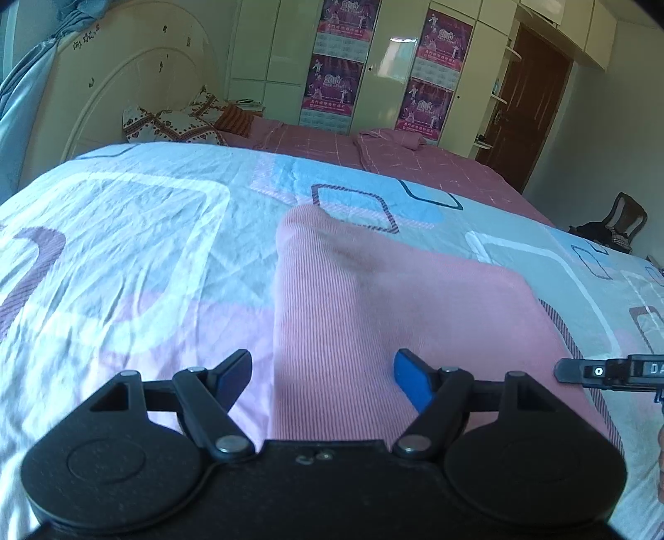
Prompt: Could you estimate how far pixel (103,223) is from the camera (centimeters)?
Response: 24.6 centimeters.

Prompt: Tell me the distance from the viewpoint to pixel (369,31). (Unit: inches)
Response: 66.1 inches.

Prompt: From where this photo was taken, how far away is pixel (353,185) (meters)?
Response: 0.441 meters.

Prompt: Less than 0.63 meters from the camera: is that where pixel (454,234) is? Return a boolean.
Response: True

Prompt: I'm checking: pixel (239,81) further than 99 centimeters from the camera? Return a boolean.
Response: True

